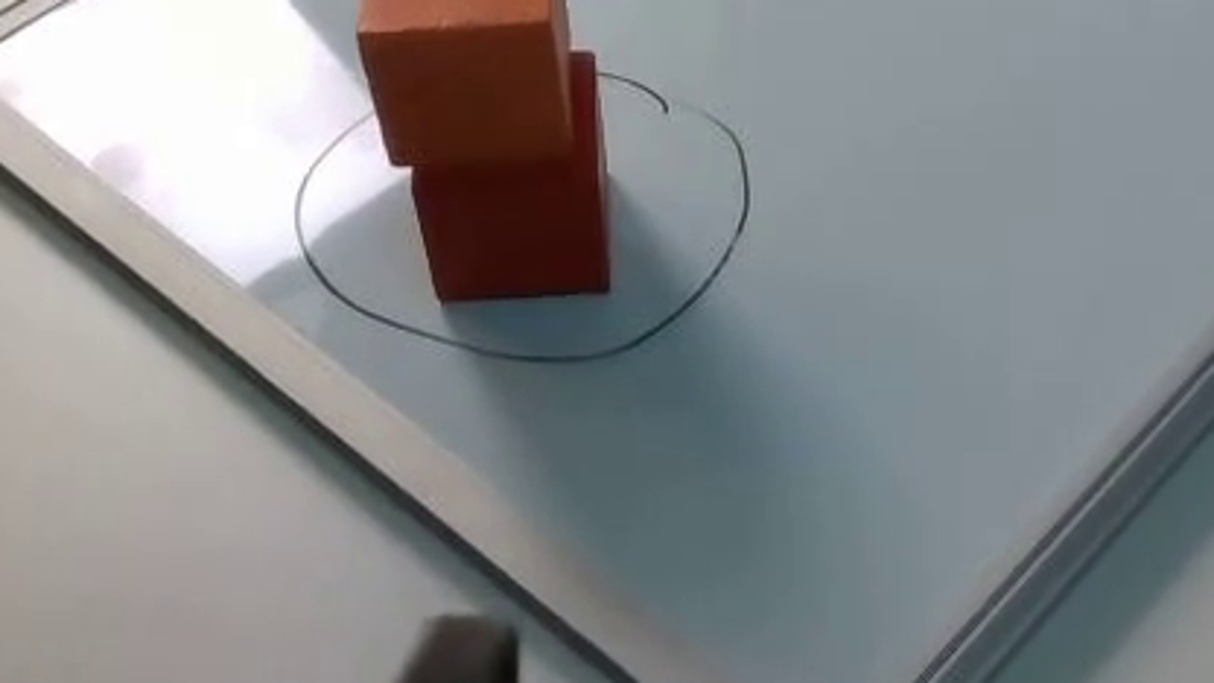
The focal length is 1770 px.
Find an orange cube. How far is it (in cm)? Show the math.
Location: (462, 36)
Opposite edges: (359, 40), (566, 26)
Apparent size = √((566 − 359)² + (40 − 26)²) = 207 px
Actual size ≈ 5.1 cm
Distance from the camera = focal length × actual size / apparent size = 1770 × 5.1 / 207 = 43.6 cm
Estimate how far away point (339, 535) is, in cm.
45.9
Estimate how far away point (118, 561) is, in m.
0.458
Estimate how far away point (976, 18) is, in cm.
56.7
